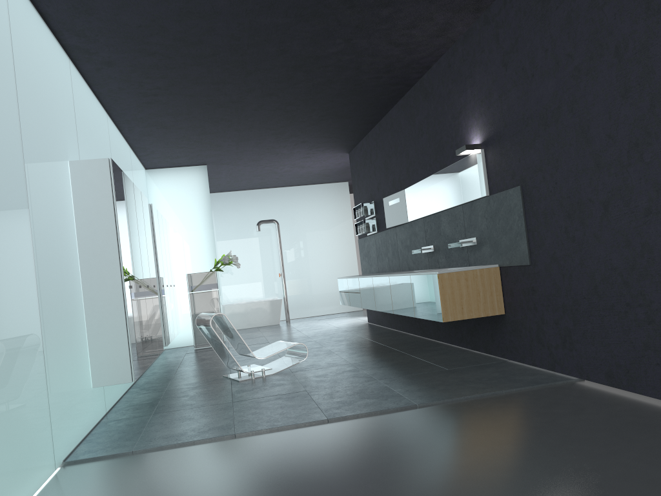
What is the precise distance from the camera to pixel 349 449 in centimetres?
394

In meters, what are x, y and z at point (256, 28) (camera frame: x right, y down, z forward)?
(-0.76, -2.39, 5.88)

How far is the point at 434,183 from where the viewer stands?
793 cm

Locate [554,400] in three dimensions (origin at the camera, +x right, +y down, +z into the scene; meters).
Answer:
(1.80, 1.13, 4.60)

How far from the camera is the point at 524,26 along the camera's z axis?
5.40 m

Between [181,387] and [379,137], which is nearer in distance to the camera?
[181,387]

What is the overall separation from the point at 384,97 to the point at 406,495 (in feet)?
22.5

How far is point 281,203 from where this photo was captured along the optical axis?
16311 mm

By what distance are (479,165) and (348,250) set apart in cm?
1019

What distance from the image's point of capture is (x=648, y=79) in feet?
13.0

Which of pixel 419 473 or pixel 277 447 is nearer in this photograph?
pixel 419 473

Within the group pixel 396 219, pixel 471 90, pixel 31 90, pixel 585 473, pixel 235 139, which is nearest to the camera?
pixel 585 473

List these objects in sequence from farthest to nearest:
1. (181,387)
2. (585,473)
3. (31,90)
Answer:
(181,387)
(31,90)
(585,473)

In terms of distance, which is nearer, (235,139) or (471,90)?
(471,90)

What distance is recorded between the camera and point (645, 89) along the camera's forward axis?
4.01m

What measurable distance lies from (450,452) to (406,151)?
6.10 m

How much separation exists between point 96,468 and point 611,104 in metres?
4.71

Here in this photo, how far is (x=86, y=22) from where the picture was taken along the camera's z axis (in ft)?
17.6

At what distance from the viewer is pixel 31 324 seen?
13.2ft

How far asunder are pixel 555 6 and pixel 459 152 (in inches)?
78.7

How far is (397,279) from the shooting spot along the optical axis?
771 cm

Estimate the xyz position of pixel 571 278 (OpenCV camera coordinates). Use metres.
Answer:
(2.15, 0.16, 5.10)

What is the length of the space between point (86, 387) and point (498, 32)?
211 inches
